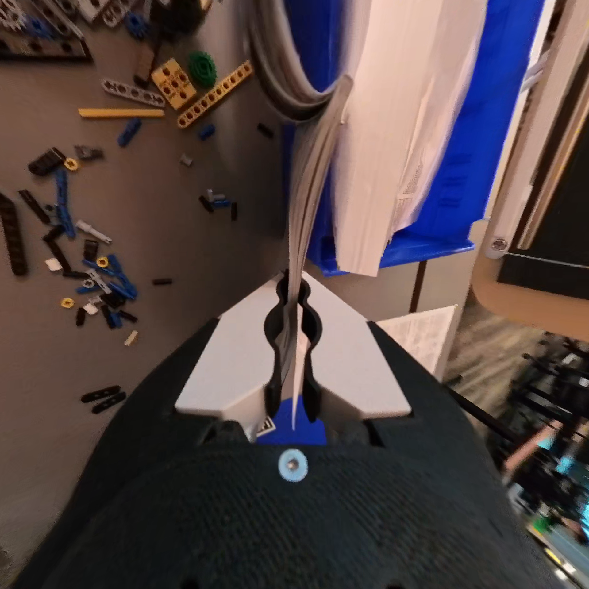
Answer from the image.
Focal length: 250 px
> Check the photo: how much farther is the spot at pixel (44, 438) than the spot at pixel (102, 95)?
2.4 inches
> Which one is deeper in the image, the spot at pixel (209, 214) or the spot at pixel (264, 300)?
the spot at pixel (209, 214)
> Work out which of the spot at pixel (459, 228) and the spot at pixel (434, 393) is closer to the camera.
the spot at pixel (434, 393)
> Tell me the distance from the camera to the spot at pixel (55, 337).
8.5 inches
